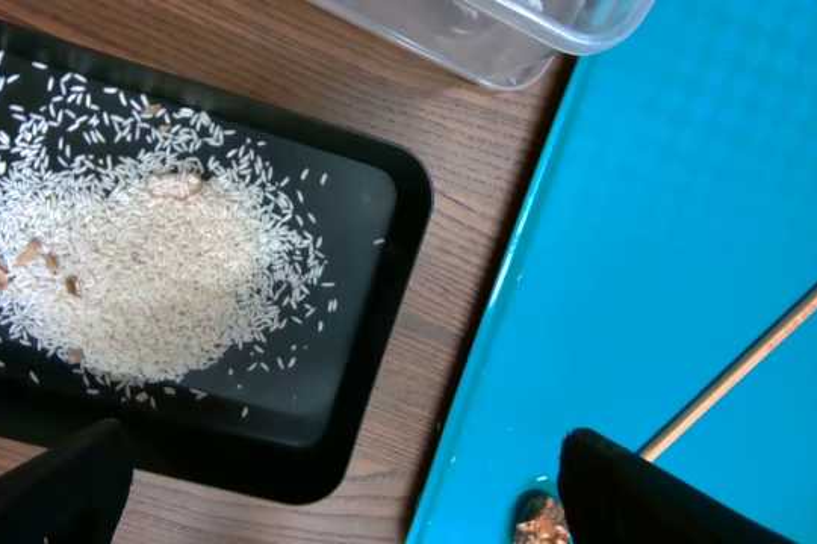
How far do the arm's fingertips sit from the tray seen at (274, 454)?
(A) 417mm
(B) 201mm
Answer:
(B)
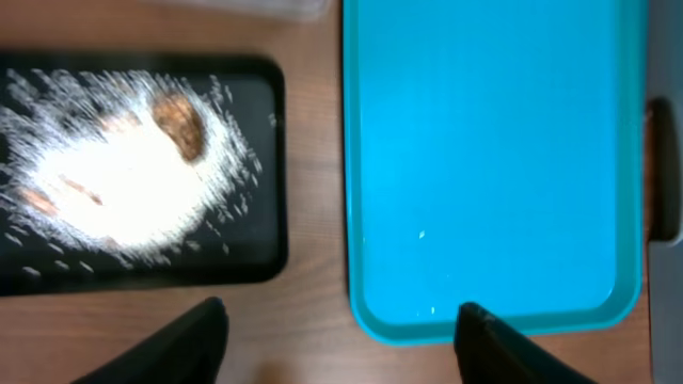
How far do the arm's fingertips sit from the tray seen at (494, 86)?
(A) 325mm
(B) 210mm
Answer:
(A)
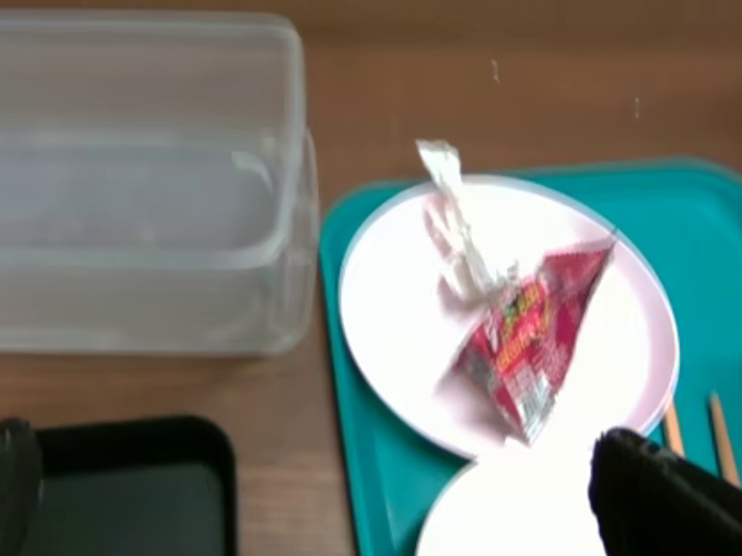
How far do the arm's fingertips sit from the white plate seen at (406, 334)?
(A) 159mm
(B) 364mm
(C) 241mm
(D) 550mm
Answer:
(C)
